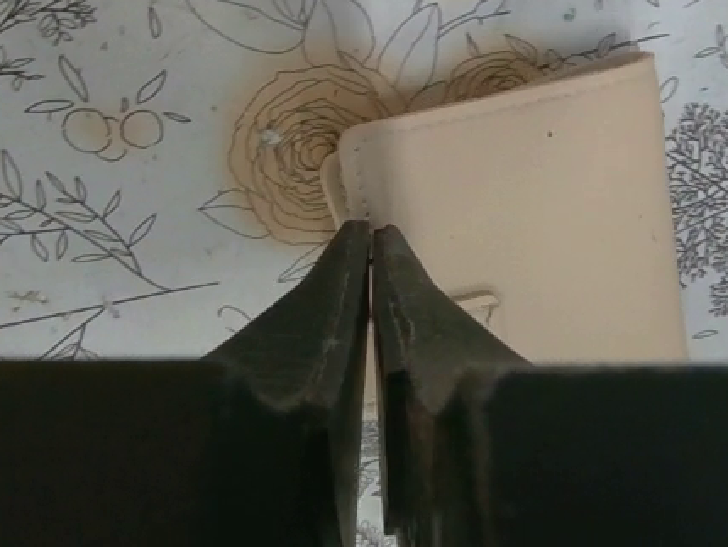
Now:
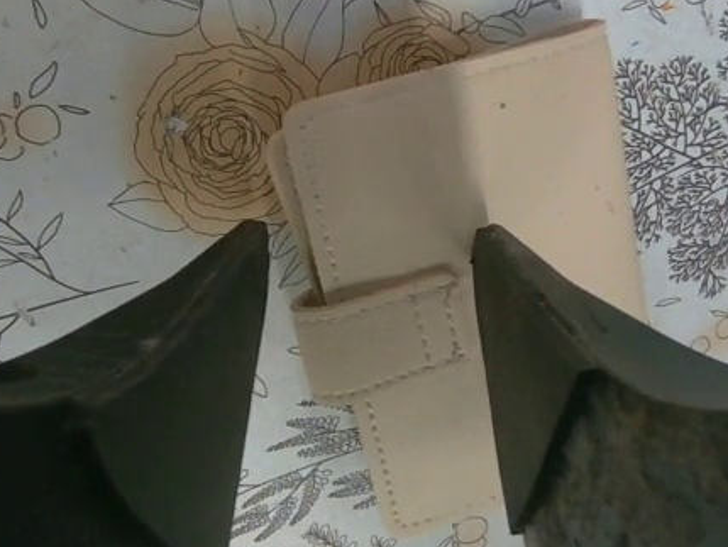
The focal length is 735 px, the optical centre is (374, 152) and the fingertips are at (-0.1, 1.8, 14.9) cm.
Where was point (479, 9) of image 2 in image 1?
[564, 47]
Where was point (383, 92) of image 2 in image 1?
[445, 116]
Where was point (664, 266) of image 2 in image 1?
[705, 300]
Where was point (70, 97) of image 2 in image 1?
[174, 105]
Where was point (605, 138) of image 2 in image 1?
[650, 170]
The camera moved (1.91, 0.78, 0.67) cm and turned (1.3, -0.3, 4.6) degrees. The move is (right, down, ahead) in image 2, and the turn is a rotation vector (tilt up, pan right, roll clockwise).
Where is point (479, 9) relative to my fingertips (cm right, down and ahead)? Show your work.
Same point in image 1: (564, 47)
Lens distortion: small
Corrected for the turn = (564, 47) rotated by (-1.3, 0.3, -4.6) degrees = (559, 49)
Parallax in x = 559 - 479 = 80 px
Pixels from centre = 559 - 374 = 185 px
Depth = (focal length · move right - pixels from centre · move ahead) / parallax = (735 · 1.91 - 185 · 0.67) / 80 = (1403.85 - 123.95) / 80 = 1279.9 / 80 = 16.0 cm
Right of the camera = (x - centre x) · depth / focal length = (479 - 374) · 16.0 / 735 = 2.3 cm
Down from the camera = (y - centre y) · depth / focal length = (9 - 152) · 16.0 / 735 = -3.1 cm
Offset = (right, down, depth) - fingertips = (2.3, -3.1, 16.0) - (-0.1, 1.8, 14.9) = (2.4, -4.9, 1.1) cm
Would closing now pinch that exact spot? no
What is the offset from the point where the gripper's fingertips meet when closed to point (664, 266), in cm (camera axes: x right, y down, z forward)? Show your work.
Same point in image 1: (705, 300)
Lens distortion: small
Corrected for the turn = (705, 300) rotated by (-1.3, 0.3, -4.6) degrees = (723, 290)
Parallax in x = 723 - 664 = 59 px
Pixels from centre = 723 - 374 = 349 px
Depth = (focal length · move right - pixels from centre · move ahead) / parallax = (735 · 1.91 - 349 · 0.67) / 59 = (1403.85 - 233.83) / 59 = 1170.02 / 59 = 19.8 cm
Right of the camera = (x - centre x) · depth / focal length = (664 - 374) · 19.8 / 735 = 7.8 cm
Down from the camera = (y - centre y) · depth / focal length = (266 - 152) · 19.8 / 735 = 3.1 cm
Offset = (right, down, depth) - fingertips = (7.8, 3.1, 19.8) - (-0.1, 1.8, 14.9) = (7.9, 1.3, 4.9) cm
Would closing now pinch that exact spot? no
